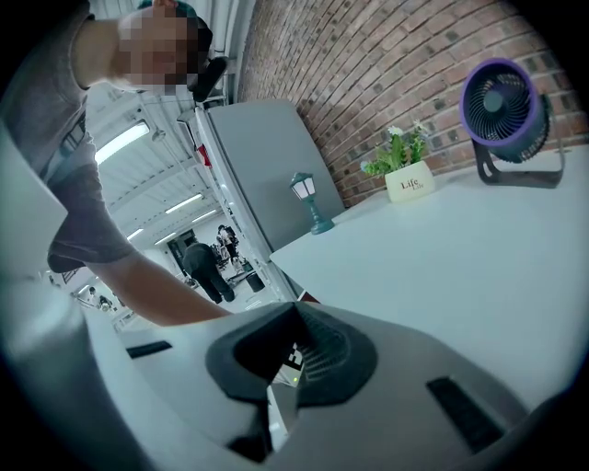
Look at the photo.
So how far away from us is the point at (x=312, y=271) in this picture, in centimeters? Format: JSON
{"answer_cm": 20.8}
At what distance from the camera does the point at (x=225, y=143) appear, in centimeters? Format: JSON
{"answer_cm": 52.7}
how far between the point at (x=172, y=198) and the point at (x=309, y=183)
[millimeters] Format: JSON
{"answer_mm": 4390}
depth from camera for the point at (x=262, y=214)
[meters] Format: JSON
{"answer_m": 0.591}
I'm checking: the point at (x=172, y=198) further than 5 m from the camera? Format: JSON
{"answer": false}
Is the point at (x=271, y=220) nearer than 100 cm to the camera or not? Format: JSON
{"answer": true}
